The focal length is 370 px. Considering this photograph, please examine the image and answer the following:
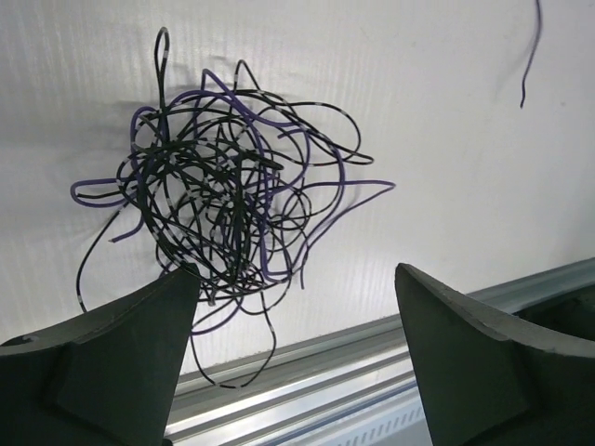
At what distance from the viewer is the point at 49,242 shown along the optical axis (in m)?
0.17

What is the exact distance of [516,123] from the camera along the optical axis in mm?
293

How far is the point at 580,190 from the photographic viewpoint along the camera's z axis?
1.278 feet

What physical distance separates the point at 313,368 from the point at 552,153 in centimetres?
29.1

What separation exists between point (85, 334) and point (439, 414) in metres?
0.09

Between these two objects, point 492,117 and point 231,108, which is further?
point 492,117

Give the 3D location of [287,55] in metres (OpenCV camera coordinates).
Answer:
(-0.006, -0.088, 0.184)

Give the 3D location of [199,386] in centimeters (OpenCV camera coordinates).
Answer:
(-6.7, 10.6, 24.4)

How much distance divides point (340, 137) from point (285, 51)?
0.06m

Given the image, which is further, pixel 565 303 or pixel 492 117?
pixel 565 303

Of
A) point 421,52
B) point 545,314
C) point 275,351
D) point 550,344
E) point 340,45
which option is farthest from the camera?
point 545,314

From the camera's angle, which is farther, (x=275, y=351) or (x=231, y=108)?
(x=275, y=351)

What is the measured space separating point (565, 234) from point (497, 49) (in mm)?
267

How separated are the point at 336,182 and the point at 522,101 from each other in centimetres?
17.9

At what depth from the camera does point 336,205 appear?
23.5 cm

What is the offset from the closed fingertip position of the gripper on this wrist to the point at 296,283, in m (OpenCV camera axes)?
(-0.001, 0.020, 0.097)

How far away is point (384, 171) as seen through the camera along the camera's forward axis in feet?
0.80

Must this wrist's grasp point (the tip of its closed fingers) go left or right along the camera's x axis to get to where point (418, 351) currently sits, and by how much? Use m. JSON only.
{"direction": "right", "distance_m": 0.041}

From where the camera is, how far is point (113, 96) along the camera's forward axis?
0.510 feet

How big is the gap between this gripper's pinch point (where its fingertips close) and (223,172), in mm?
60

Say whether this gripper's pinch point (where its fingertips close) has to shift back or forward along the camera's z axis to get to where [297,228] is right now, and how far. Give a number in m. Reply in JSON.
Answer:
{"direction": "forward", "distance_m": 0.078}

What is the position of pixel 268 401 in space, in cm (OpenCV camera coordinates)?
(-2.4, 13.2, 27.7)

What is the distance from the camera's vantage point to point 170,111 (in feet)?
0.53

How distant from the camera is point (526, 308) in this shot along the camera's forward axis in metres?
0.44

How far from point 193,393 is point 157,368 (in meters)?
0.16

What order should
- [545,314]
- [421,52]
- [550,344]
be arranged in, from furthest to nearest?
[545,314] → [421,52] → [550,344]

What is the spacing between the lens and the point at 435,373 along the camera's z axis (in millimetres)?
105
